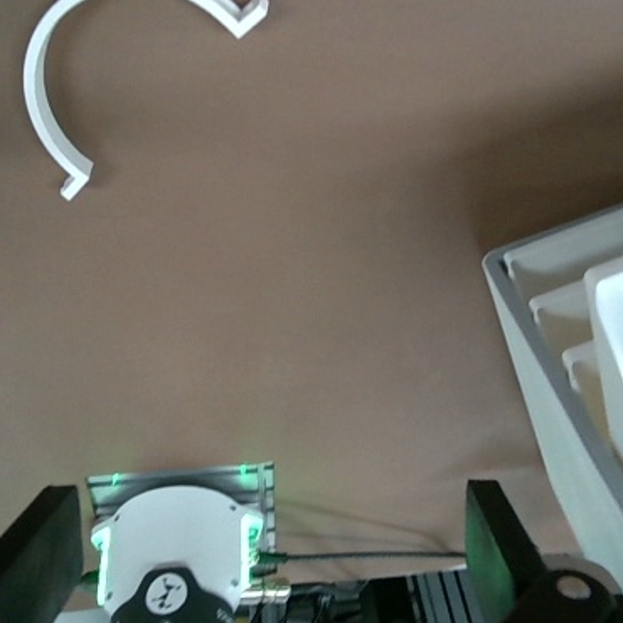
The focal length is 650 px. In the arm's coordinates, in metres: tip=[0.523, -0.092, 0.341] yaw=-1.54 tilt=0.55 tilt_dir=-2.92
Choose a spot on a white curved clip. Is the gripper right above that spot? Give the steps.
White curved clip: pixel (239, 21)
Where the gripper would land: (241, 47)
Gap right in the picture ≈ 0.001 m
Gap up in the picture ≈ 0.023 m
Picture right, in the arm's axes = (cos(yaw), sin(yaw)) = (cos(-1.54), sin(-1.54)) = (0.031, -1.000)
Picture up, in the arm's axes = (-sin(yaw), cos(yaw)) = (1.000, 0.031)
Move = gap right × picture right + gap up × picture up = 0.001 × (0.031, -1.000) + 0.023 × (1.000, 0.031) = (0.023, 0.000) m
Goal = tip + move = (0.523, -0.092) + (0.023, 0.000) = (0.546, -0.092) m
Distance to move = √(0.023² + 0.000²) = 0.023 m
Lined up (within 0.02 m)? 0.023 ≥ 0.02, so no
